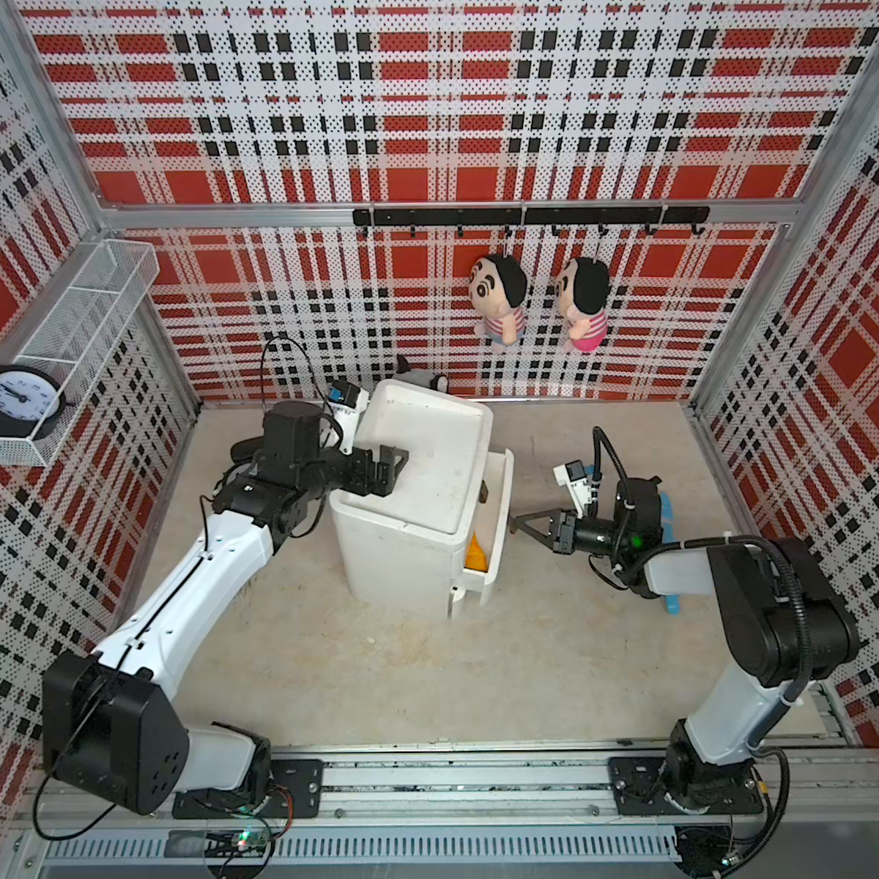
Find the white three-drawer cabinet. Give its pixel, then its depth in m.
(414, 546), 0.733 m
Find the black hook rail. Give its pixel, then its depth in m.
(461, 217), 0.905 m
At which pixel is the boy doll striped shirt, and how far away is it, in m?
(498, 283), 0.929 m
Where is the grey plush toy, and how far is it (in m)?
(436, 380), 0.974 m
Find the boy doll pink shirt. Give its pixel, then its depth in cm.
(584, 285), 94.9 cm
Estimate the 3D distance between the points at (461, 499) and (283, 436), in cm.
29.2
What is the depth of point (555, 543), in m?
0.831
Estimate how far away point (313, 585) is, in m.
0.957
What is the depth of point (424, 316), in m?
1.117
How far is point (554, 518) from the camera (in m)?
0.869
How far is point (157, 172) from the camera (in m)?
0.874
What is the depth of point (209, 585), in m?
0.487
